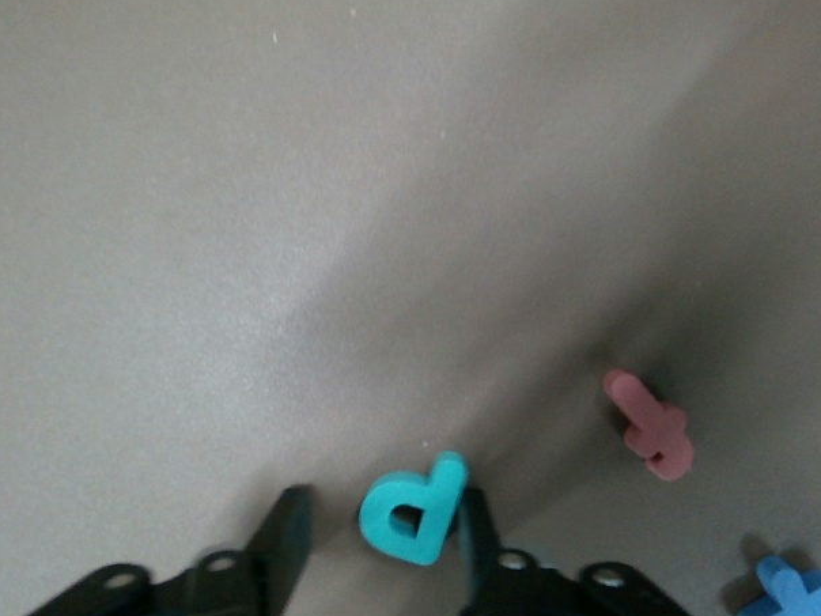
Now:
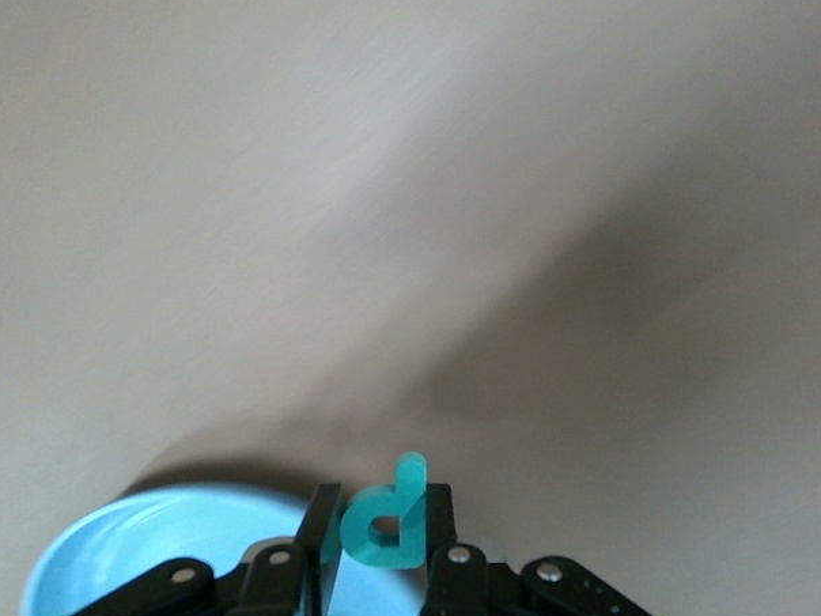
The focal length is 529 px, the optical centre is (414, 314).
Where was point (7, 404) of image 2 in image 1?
out of view
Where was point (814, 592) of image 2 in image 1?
out of view
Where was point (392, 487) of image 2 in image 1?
moved
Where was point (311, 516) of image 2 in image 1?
on the gripper
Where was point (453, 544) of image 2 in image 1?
on the gripper
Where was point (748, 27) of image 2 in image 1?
[97, 428]
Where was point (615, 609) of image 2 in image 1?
on the gripper
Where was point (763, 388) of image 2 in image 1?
out of view
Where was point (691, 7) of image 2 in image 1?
[32, 410]
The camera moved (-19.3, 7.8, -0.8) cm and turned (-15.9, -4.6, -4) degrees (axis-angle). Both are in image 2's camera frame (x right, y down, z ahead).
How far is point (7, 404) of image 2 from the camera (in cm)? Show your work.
Same point in image 1: out of view, so can't triangulate
Estimated depth ≈ 24.0 cm
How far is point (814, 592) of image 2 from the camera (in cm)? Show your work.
Same point in image 1: out of view, so can't triangulate
Estimated depth ≈ 23.1 cm
